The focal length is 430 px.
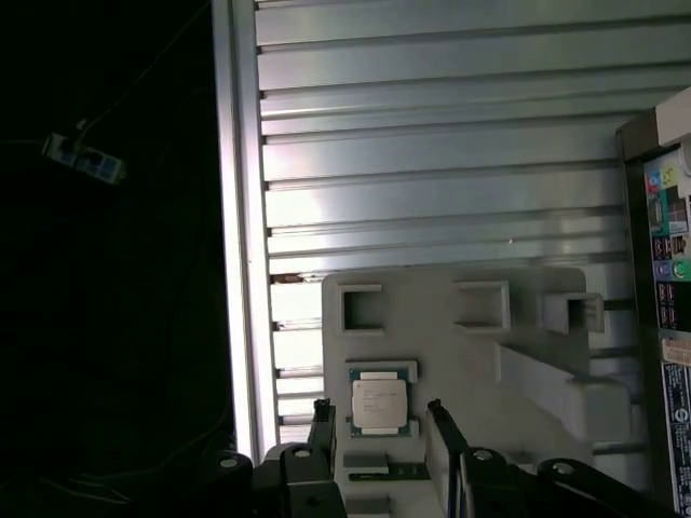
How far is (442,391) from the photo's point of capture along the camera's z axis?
1.148 ft

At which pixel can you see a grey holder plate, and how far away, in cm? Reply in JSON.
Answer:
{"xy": [465, 345], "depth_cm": 35.0}

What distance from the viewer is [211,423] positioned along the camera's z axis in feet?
3.878

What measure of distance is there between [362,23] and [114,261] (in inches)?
42.37

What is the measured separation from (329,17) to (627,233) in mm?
308

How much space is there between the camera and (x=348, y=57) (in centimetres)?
36.7

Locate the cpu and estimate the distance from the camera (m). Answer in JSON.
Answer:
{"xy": [380, 400], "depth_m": 0.337}

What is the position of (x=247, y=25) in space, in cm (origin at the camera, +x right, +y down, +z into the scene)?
(-8.3, -21.1, 37.0)

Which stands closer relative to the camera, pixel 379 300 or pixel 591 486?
pixel 591 486

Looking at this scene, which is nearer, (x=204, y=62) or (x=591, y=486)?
(x=591, y=486)

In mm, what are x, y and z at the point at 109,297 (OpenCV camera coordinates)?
(-657, 84, 1193)

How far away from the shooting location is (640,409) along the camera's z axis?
347 mm

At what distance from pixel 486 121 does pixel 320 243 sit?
0.175m

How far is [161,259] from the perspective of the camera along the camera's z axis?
3.915ft

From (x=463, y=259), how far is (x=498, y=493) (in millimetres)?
282

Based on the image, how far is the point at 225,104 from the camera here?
1.203 ft

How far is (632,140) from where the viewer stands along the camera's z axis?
1.081 feet

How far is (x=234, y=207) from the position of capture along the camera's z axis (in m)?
0.365

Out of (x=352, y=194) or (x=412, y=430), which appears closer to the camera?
(x=412, y=430)
